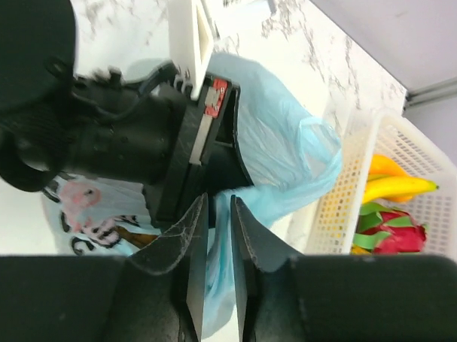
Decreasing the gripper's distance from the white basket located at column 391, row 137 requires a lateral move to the right.
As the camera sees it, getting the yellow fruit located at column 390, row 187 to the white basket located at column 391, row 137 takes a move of 2.7 cm to the right, 8.0 cm up and 4.2 cm forward.
